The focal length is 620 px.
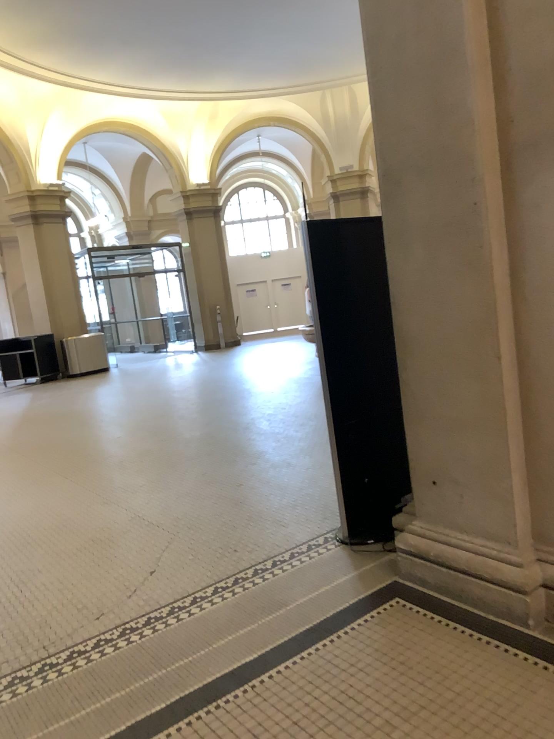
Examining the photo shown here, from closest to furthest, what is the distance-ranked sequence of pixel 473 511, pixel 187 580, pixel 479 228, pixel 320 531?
pixel 479 228 → pixel 473 511 → pixel 187 580 → pixel 320 531

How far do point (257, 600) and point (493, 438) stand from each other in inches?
54.1

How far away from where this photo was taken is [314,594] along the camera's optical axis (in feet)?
9.75

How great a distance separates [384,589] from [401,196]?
71.5 inches

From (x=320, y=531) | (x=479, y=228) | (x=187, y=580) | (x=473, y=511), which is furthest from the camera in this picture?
(x=320, y=531)

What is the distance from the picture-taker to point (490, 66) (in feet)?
7.78

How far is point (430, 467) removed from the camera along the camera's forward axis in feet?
9.34

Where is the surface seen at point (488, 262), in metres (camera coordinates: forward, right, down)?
(2.41, 0.82, -0.41)

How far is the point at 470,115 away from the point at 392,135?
41cm

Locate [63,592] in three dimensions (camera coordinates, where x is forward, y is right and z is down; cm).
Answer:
(335, -117, 122)

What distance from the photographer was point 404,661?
2.36m

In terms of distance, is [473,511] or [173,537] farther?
[173,537]

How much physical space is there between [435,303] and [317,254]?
2.99ft

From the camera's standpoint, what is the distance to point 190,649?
8.67ft

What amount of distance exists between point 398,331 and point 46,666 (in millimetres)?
2118

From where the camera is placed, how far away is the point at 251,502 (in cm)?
439

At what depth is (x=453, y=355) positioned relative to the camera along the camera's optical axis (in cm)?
262

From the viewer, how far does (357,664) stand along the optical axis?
238cm

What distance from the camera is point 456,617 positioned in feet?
8.59

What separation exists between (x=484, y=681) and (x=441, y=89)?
7.30 feet

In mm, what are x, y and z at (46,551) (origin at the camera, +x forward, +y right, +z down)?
(3961, -1490, 1182)

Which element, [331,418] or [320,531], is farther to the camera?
[320,531]
